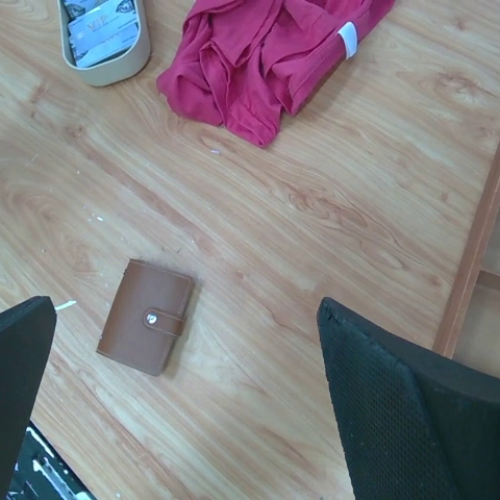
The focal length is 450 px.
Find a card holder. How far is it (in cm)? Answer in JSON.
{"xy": [146, 317], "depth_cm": 44.9}
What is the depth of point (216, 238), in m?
0.478
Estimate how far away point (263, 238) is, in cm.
46.5
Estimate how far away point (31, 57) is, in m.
0.612
